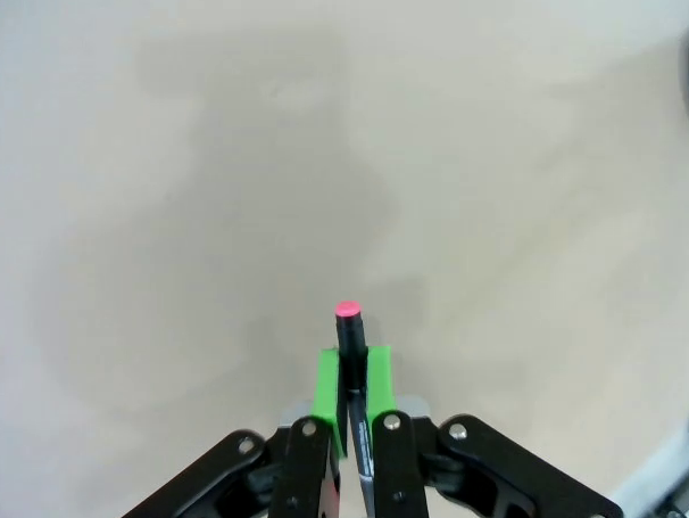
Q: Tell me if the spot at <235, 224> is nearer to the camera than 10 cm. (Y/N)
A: N
